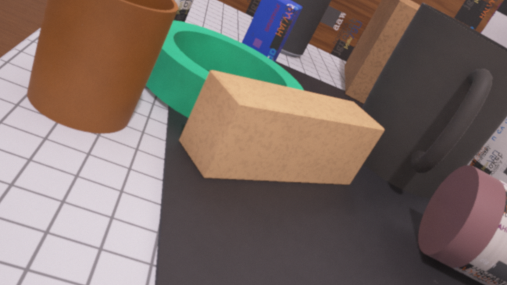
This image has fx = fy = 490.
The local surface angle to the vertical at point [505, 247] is 13 degrees.
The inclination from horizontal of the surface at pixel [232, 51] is 90 degrees.
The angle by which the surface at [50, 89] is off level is 87 degrees.
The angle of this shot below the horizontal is 24 degrees.
